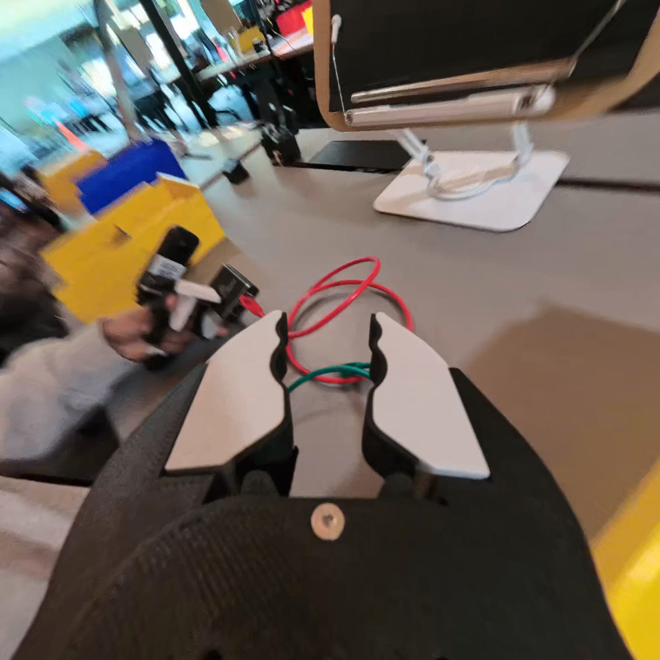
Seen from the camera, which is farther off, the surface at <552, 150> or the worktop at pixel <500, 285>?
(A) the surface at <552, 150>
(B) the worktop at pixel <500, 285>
A
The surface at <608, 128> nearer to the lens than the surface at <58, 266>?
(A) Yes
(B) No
A
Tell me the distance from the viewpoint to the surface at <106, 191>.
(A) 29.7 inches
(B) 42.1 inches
A
